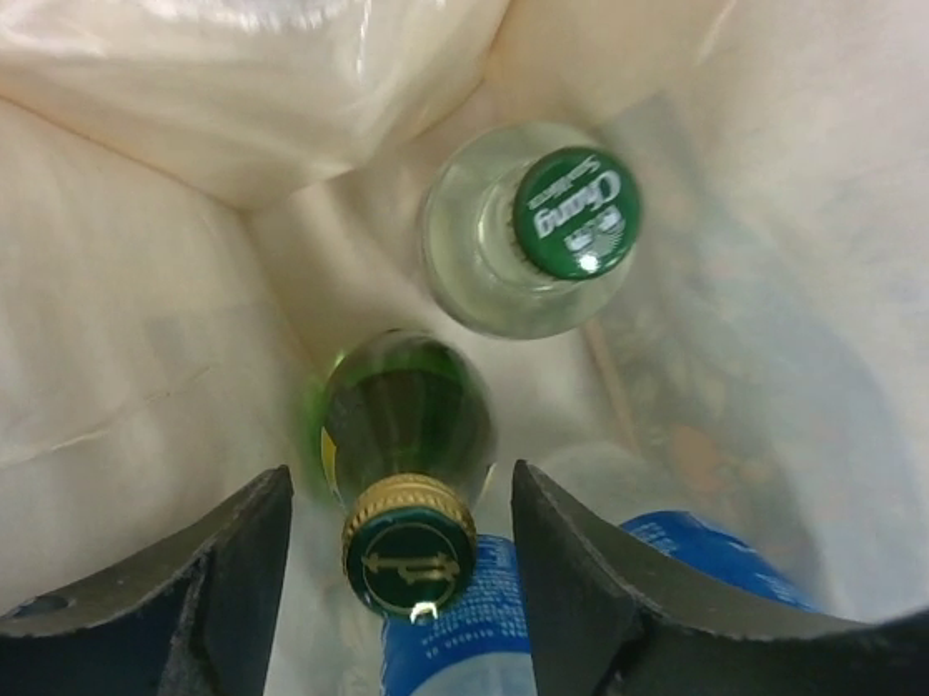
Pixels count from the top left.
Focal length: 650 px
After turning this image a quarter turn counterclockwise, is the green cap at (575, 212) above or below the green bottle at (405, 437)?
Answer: above
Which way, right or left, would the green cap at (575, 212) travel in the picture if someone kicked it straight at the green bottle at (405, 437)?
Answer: left
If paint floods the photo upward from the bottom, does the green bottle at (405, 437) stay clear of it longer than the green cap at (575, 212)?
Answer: no
